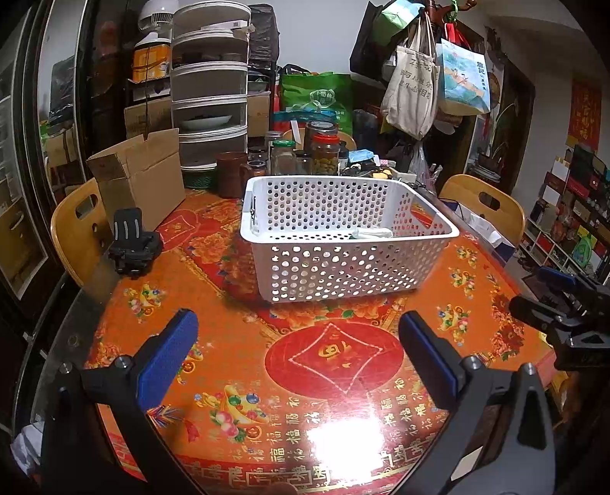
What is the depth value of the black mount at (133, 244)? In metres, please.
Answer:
0.331 metres
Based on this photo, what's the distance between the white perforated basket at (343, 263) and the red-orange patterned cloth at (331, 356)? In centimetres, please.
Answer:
11.7 centimetres
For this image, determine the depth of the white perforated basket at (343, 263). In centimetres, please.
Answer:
28.1 centimetres
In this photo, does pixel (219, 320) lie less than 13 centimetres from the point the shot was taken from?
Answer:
No
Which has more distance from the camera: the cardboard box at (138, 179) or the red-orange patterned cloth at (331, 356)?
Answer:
The cardboard box
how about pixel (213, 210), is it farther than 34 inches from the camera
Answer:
No
